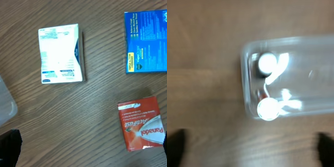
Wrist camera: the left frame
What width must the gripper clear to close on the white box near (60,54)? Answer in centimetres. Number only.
8.4
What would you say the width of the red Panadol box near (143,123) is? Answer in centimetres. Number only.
6.9
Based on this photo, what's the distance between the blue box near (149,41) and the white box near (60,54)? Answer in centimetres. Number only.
16.4
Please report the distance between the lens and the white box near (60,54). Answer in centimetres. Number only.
28.8
